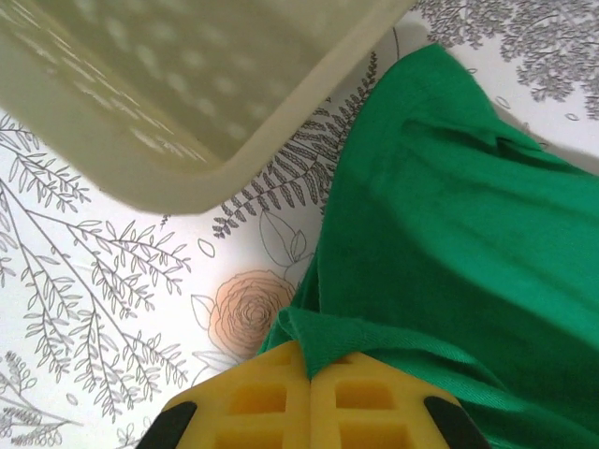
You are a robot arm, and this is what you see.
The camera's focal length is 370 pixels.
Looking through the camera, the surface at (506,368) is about 158 mm away.
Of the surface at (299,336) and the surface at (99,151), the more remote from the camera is the surface at (299,336).
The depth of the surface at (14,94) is 64 mm.
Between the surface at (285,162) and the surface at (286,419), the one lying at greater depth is the surface at (285,162).
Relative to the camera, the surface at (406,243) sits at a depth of 153 mm.
